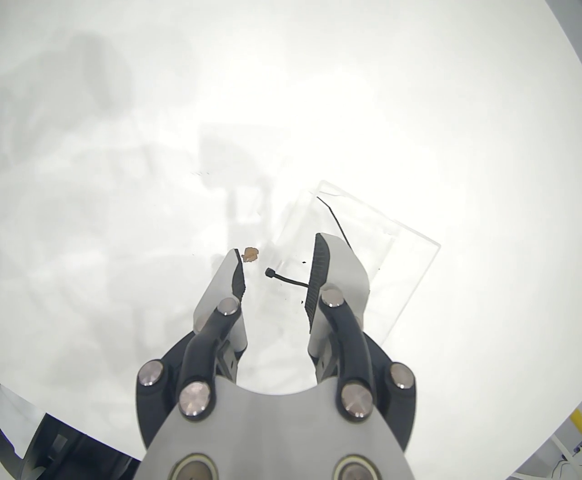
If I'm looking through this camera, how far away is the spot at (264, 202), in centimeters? 17.5
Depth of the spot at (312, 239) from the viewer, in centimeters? 18.4
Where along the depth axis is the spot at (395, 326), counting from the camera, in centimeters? 20.7
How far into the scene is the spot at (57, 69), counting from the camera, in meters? 0.140
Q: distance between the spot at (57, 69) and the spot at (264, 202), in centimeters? 17.3
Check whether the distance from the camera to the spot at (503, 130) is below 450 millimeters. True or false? True.
